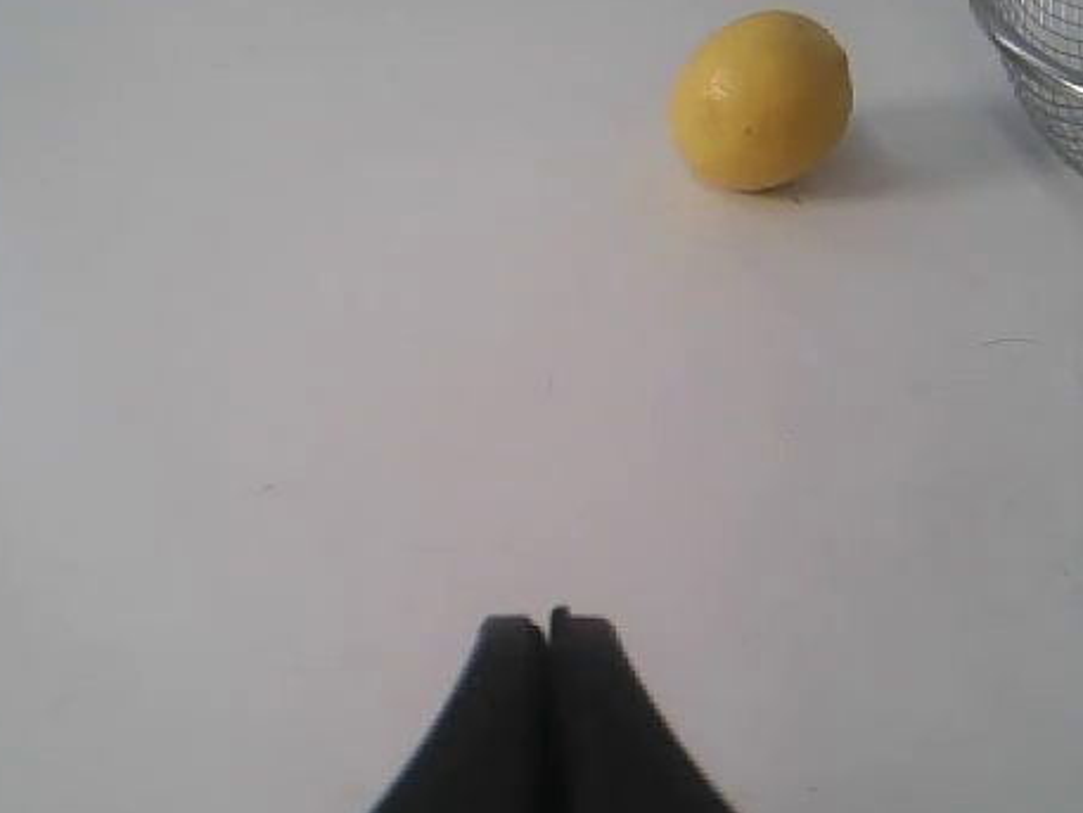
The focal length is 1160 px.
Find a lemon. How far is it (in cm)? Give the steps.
Location: (764, 100)
Edge pixels: (675, 146), (847, 60)
Size in pixels = sqrt((847 - 675)**2 + (146 - 60)**2) = 192 px
True size ~ 6.1 cm
Distance from the camera = focal length * true size / size in pixels = 1160 * 6.1 / 192 = 36.9 cm
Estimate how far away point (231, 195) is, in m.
0.445
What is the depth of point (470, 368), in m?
0.355
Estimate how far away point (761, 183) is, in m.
0.397
